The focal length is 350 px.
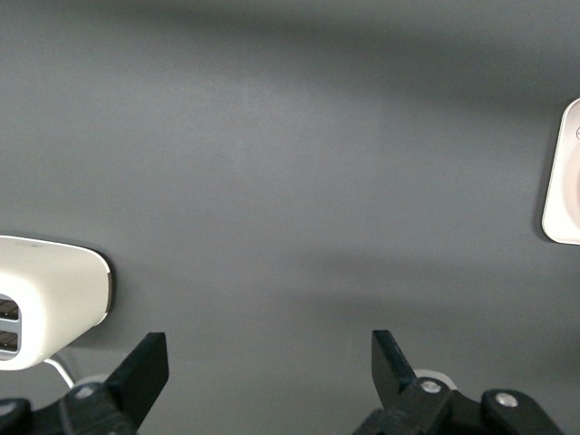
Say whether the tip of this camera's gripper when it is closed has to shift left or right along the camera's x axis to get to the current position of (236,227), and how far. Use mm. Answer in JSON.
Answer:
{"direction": "left", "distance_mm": 79}

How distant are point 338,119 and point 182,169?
25.4 centimetres

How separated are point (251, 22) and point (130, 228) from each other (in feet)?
1.223

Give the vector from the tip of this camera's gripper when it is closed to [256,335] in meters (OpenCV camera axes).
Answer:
(-0.050, 0.130, 0.424)

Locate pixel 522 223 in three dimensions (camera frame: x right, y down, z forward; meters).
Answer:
(0.358, 0.003, 0.544)

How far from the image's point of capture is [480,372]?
0.582 meters

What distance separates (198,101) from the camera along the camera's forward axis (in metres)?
0.537

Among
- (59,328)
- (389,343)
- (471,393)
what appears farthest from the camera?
(471,393)

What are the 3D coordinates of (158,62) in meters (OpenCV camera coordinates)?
(-0.205, -0.242, 0.530)

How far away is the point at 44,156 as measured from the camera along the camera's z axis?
1.831 feet

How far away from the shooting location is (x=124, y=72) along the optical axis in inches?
21.04

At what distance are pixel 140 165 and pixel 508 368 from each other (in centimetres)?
68.8

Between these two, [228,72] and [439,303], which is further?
[439,303]

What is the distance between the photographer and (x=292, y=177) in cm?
54.8

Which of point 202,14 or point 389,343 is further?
point 202,14

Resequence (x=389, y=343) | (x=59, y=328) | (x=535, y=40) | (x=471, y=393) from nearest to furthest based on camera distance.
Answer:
1. (x=389, y=343)
2. (x=59, y=328)
3. (x=535, y=40)
4. (x=471, y=393)

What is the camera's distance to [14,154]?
1.835 ft

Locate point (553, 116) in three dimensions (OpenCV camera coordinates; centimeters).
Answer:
(38.8, -15.6, 51.9)

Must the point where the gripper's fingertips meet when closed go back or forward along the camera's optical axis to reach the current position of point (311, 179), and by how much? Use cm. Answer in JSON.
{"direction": "forward", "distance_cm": 38.3}

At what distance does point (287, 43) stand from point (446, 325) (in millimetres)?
510

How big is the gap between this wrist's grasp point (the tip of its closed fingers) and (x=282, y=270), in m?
0.406

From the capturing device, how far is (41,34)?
531 mm

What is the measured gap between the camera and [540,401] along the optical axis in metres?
0.585

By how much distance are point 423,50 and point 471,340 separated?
0.463 meters

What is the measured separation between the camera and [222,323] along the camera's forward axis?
1.928 ft

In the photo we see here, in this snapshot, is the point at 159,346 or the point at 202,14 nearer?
the point at 159,346

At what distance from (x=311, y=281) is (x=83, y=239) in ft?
1.249
